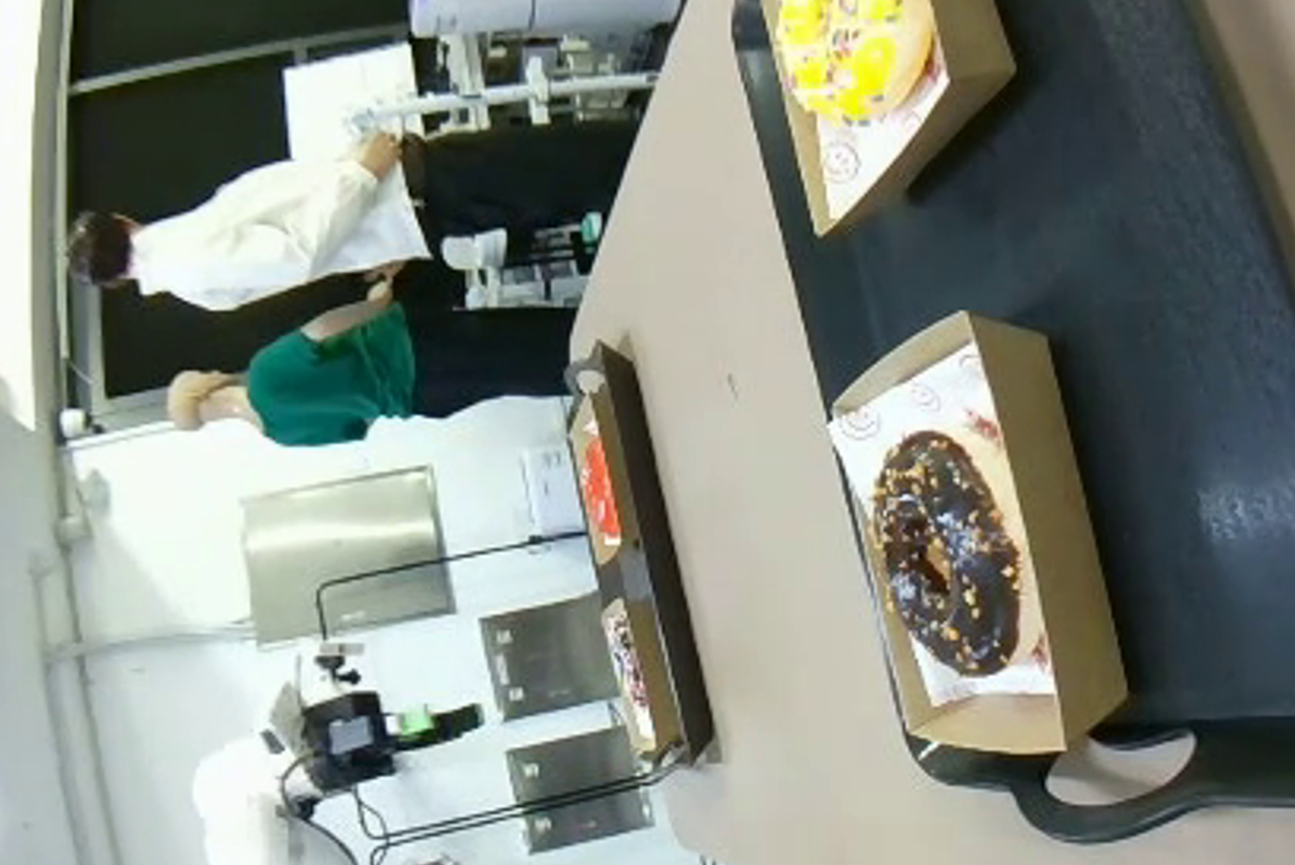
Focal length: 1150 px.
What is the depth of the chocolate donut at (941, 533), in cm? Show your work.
Actual span ~ 9.0 cm
Opposite edges: (913, 435), (984, 671)
Apparent span = sqrt((984 - 913)**2 + (671 - 435)**2) = 246 px
Distance from the camera = focal length * actual span / apparent span = 1150 * 9.0 / 246 = 42.1 cm
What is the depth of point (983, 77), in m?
0.339
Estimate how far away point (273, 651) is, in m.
4.106
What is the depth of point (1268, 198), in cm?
25.6
